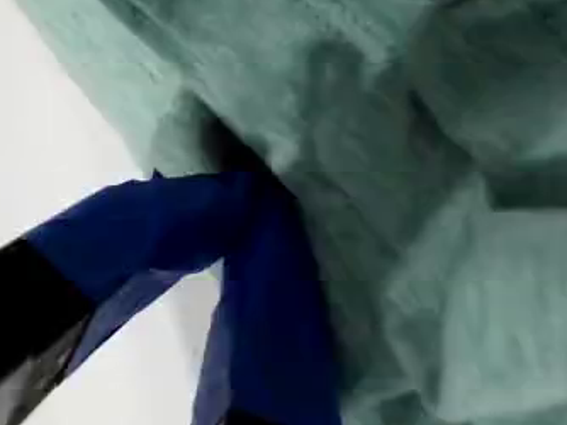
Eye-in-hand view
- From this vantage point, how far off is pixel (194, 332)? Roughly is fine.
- 0.19m
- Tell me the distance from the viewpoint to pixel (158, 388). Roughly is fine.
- 0.20m
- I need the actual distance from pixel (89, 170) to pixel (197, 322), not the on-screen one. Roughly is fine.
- 0.04m
